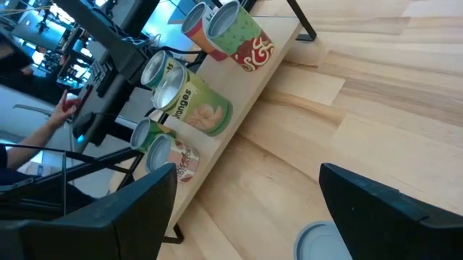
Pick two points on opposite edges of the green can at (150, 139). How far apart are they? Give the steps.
True size: about 5.8 cm
Edges: (145, 152), (159, 123)
Size in the image = sqrt((159 - 145)^2 + (152 - 123)^2) = 32 px
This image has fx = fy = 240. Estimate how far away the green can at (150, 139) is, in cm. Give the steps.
Distance from the camera = focal length * true size / size in the image = 240 * 5.8 / 32 = 43.5 cm
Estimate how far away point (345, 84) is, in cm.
30.6
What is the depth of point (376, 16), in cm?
31.5
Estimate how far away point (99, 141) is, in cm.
83.6
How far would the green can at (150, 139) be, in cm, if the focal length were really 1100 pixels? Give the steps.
Distance from the camera = focal length * true size / size in the image = 1100 * 5.8 / 32 = 199.4 cm
